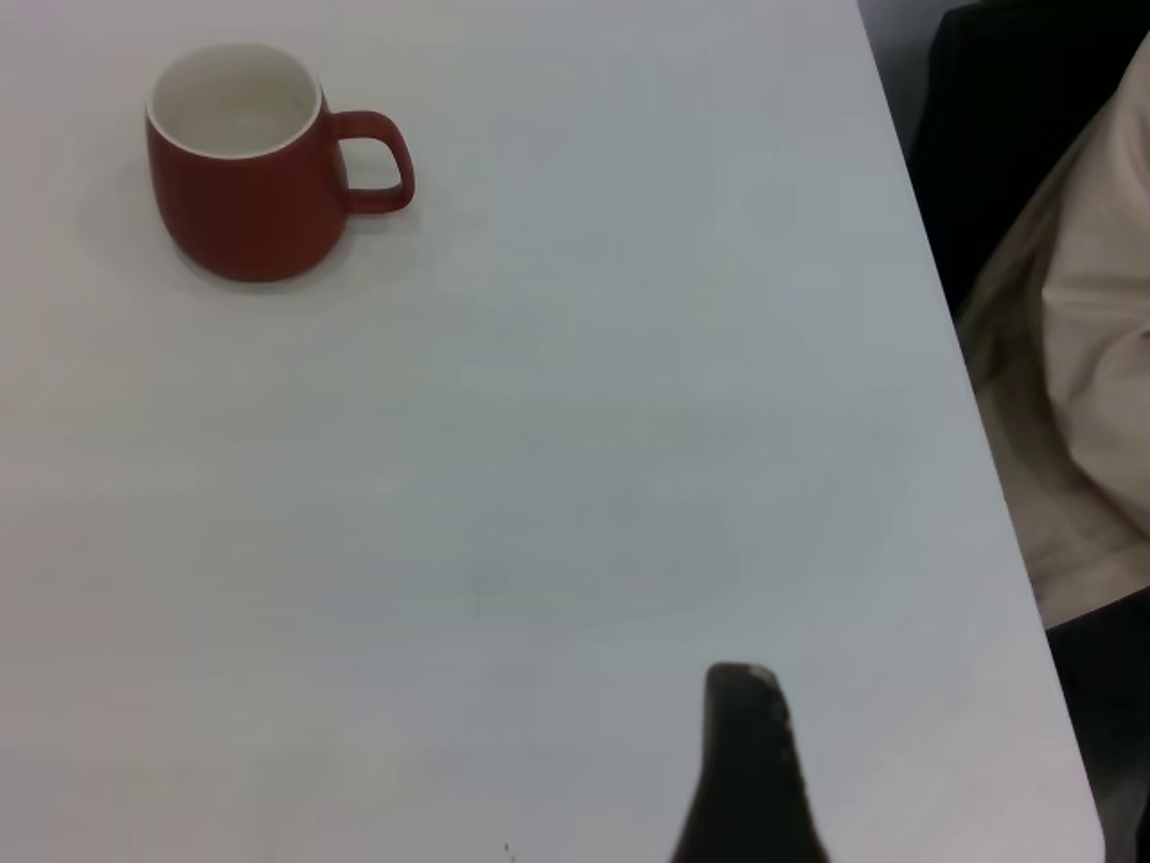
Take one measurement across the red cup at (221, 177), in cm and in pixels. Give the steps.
Real size ≈ 9.9 cm
Edges: (162, 216), (328, 108)
Size in pixels = √((328 - 162)² + (216 - 108)²) = 198 px
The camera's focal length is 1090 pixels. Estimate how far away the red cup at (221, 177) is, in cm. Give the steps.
Depth = focal length × real size / size in pixels = 1090 × 9.9 / 198 = 54.5 cm
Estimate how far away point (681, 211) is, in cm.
61.4
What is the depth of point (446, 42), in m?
0.663
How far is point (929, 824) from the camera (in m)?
0.456
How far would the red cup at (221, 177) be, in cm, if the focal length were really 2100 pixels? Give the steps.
Depth = focal length × real size / size in pixels = 2100 × 9.9 / 198 = 105.0 cm
